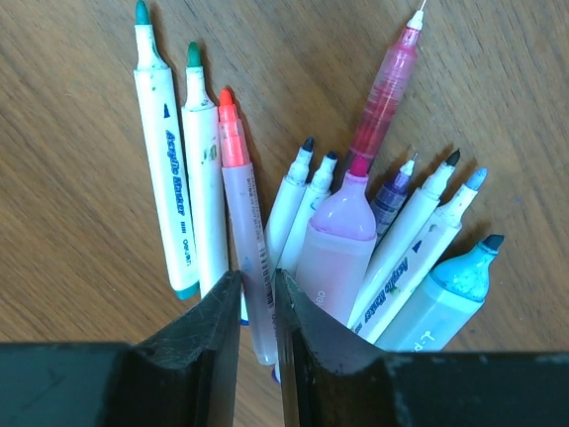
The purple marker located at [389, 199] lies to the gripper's right.
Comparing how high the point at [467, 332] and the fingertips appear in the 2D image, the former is lower.
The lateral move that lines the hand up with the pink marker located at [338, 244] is 2.7 centimetres right.
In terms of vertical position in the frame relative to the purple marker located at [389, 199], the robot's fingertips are further down.
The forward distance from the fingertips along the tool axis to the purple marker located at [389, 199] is 1.4 centimetres.
